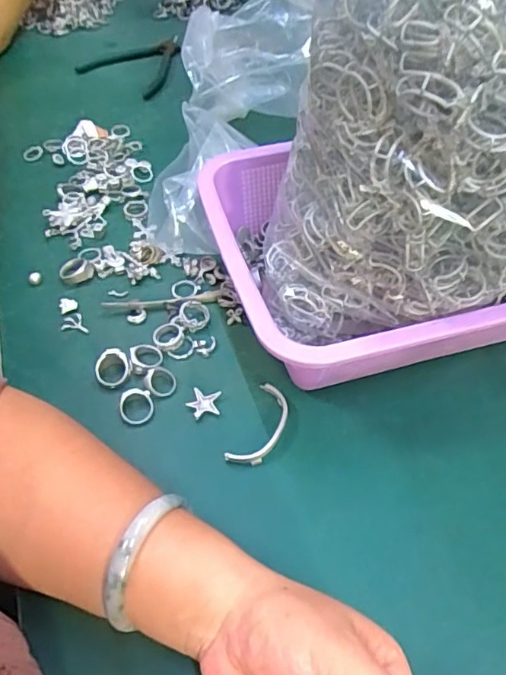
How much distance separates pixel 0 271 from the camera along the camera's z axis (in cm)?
47.0

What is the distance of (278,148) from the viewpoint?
0.45 m

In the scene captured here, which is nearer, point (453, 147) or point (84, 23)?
point (453, 147)

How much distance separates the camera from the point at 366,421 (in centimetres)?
39.1

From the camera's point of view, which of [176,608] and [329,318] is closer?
[176,608]

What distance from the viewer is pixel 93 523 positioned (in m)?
0.27

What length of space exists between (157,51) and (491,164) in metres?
0.57

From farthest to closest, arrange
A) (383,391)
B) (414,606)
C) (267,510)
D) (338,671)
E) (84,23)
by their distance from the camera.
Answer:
(84,23) > (383,391) > (267,510) > (414,606) > (338,671)

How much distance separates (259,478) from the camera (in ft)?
1.18

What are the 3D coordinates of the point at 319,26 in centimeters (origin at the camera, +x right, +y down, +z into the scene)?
(3.5, -16.2, 29.3)

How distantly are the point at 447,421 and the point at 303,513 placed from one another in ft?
0.41

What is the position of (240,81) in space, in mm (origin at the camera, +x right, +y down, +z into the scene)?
(-13, -263, 577)

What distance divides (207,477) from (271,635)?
14.3 cm

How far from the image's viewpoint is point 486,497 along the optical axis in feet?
1.16

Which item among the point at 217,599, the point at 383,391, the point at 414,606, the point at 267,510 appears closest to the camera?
the point at 217,599

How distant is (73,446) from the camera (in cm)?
30.0

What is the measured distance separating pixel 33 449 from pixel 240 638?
0.465 ft

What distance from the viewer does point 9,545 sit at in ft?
0.92

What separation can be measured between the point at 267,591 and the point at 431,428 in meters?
0.19

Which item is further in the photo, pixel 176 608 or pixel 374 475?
pixel 374 475

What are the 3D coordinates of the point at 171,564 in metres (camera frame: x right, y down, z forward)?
(-0.038, 0.106, 0.259)

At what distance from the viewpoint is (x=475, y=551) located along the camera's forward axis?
33.2 cm

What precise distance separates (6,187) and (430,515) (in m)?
0.48
